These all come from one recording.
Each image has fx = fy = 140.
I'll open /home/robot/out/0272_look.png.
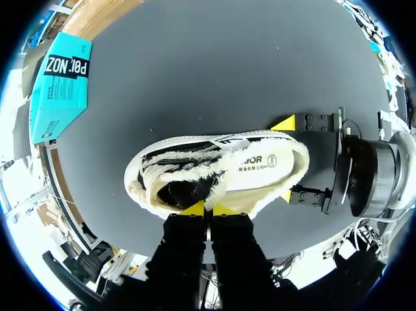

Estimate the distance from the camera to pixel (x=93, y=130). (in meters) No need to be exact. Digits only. 0.23
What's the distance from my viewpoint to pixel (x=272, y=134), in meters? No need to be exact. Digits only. 0.15
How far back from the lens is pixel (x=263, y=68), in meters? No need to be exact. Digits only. 0.16
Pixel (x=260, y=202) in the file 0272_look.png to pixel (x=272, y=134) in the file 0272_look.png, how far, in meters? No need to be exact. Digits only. 0.08
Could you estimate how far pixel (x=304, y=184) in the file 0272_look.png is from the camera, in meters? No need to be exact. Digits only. 0.18
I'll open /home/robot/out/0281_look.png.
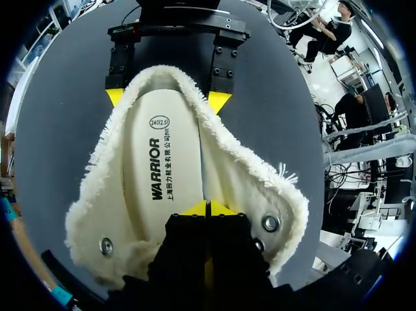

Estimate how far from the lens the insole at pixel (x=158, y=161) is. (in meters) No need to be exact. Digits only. 0.10
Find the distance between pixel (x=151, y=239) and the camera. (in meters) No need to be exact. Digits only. 0.09
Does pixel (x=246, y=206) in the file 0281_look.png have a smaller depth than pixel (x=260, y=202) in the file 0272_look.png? yes
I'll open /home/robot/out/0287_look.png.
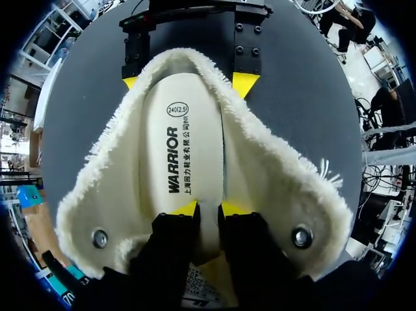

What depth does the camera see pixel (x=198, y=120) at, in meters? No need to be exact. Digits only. 0.09
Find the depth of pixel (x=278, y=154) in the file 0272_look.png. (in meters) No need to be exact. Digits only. 0.15
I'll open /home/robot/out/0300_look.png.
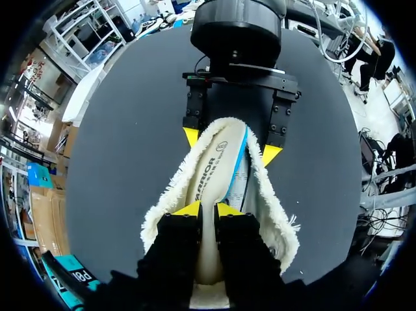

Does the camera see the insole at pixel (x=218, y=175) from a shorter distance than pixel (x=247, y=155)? yes
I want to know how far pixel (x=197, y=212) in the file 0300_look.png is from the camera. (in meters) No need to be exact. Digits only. 0.09
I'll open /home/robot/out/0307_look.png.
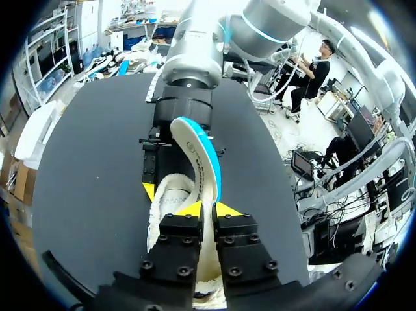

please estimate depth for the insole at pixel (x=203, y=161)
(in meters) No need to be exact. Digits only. 0.12
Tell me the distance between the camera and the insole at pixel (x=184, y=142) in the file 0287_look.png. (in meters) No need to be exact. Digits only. 0.09
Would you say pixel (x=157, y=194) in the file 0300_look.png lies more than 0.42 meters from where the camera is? no
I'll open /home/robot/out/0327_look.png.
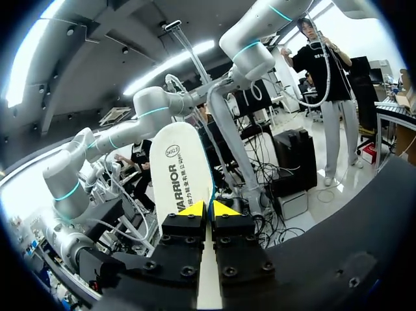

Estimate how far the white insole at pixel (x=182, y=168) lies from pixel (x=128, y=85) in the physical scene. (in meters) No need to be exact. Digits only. 4.85
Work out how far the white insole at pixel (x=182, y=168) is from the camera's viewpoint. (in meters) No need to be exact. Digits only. 0.14
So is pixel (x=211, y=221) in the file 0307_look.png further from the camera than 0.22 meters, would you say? no
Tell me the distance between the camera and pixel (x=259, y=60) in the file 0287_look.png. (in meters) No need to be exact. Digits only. 0.08
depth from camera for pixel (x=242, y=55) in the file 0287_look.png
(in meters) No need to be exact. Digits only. 0.08
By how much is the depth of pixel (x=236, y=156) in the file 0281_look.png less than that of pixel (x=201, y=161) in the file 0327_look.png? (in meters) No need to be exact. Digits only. 0.06
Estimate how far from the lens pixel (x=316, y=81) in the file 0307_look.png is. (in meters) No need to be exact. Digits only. 1.30
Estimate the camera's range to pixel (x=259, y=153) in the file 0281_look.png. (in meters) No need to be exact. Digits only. 0.15
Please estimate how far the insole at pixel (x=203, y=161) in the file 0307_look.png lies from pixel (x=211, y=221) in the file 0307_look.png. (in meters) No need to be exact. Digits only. 0.05
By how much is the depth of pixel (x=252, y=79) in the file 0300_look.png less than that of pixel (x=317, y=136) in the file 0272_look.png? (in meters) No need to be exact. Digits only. 0.05
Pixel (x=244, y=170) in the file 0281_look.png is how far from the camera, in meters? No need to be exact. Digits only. 0.08
